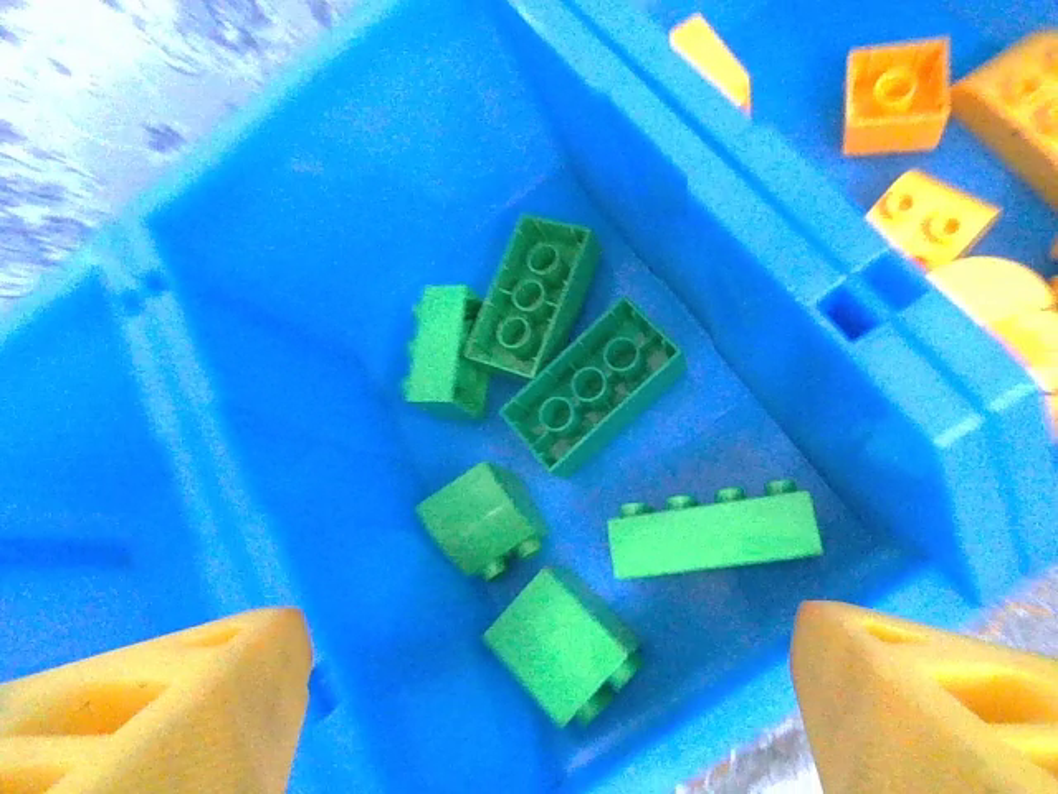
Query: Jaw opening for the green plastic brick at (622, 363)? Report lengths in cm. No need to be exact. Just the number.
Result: 4
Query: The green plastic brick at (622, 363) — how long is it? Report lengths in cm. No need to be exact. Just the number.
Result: 6
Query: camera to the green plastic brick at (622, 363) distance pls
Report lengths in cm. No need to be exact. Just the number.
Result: 25
